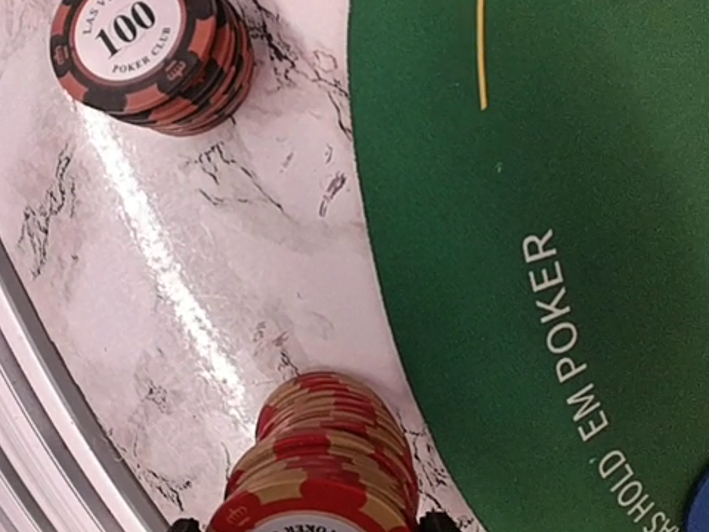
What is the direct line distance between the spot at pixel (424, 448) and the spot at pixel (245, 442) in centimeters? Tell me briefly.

Roughly 5.5cm.

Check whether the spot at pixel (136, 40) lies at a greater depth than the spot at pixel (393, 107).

no

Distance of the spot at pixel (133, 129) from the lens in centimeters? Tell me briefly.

Close to 13.3cm.

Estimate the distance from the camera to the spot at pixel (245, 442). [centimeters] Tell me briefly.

14.6cm from the camera.

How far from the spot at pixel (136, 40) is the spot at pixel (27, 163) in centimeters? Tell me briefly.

Roughly 6.8cm in a straight line.

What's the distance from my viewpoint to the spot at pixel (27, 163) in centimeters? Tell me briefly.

The spot at pixel (27, 163) sits about 13.3cm away.

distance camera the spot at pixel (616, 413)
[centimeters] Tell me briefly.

I'd estimate 14.9cm.

